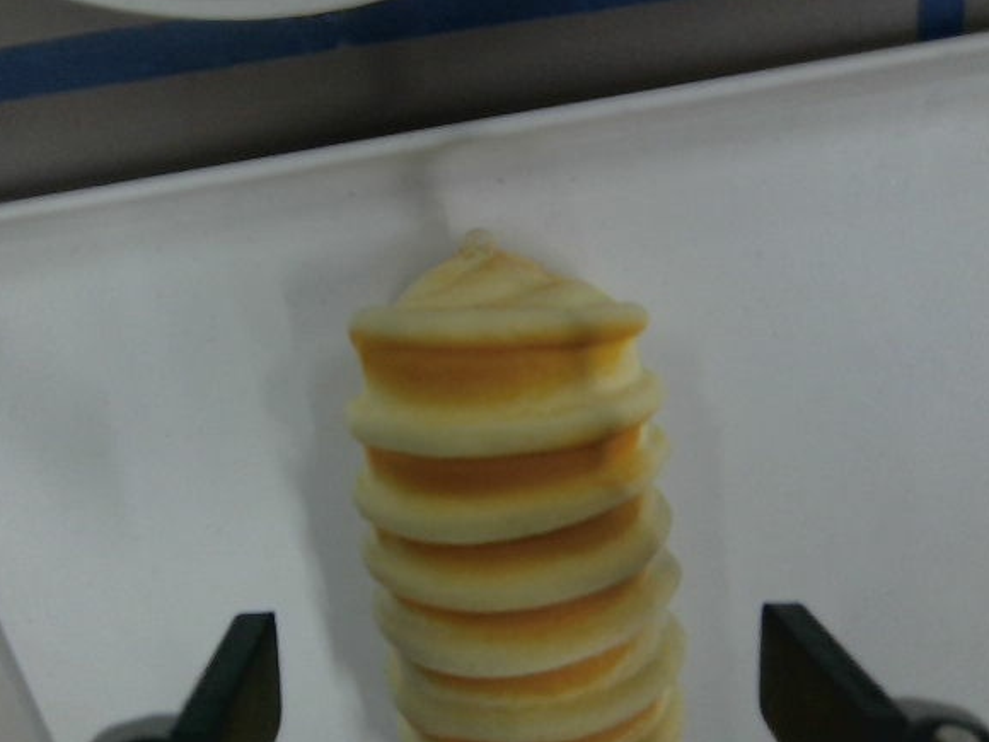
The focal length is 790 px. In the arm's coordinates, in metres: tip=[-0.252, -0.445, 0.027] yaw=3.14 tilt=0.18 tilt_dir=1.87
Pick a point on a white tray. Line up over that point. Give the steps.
White tray: pixel (132, 372)
Spot straight below the gripper: (513, 625)
Error right in the picture ≈ -0.081 m
Error up in the picture ≈ 0.046 m
Picture right, in the arm's axes = (cos(yaw), sin(yaw)) = (cos(3.14), sin(3.14)) = (-1.000, 0.002)
Picture up, in the arm's axes = (-sin(yaw), cos(yaw)) = (-0.002, -1.000)
Move = error right * picture right + error up * picture up = -0.081 * (-1.000, 0.002) + 0.046 * (-0.002, -1.000) = (0.081, -0.046) m
Target = tip + move = (-0.252, -0.445) + (0.081, -0.046) = (-0.171, -0.491) m
Distance to move = sqrt(0.081^2 + (-0.046)^2) = 0.093 m
Lined up already (within 0.02 m)? 0.093 >= 0.02, so no
